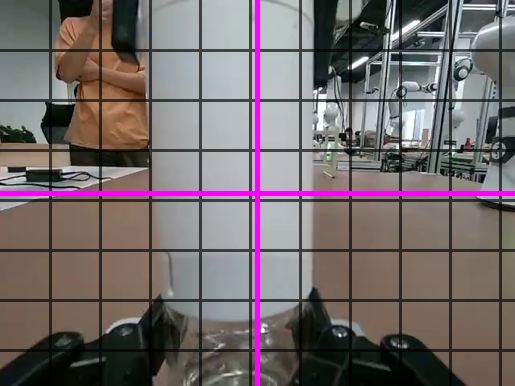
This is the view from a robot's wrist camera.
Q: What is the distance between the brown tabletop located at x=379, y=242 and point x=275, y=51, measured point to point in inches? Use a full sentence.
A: Taking depth into account, the brown tabletop located at x=379, y=242 and point x=275, y=51 are 15.0 inches apart.
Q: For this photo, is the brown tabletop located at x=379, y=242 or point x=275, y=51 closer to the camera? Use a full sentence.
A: Between point x=275, y=51 and the brown tabletop located at x=379, y=242, the nearer to the camera turns out to be point x=275, y=51.
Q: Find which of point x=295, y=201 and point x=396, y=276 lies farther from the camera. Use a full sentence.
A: Comparing how far point x=295, y=201 and point x=396, y=276 are from the camera, the farther is point x=396, y=276.
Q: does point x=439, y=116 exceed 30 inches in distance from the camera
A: Yes
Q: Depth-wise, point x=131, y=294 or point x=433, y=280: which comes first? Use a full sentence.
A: The nearer to the camera, of point x=131, y=294 and point x=433, y=280, is point x=131, y=294.
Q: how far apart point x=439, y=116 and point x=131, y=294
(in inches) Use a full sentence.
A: The vector from point x=439, y=116 to point x=131, y=294 has a length of 59.8 inches.
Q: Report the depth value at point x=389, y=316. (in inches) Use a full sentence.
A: The depth of point x=389, y=316 is 9.6 inches.
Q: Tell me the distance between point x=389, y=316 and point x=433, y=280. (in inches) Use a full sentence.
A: The straight-line distance between point x=389, y=316 and point x=433, y=280 is 3.8 inches.
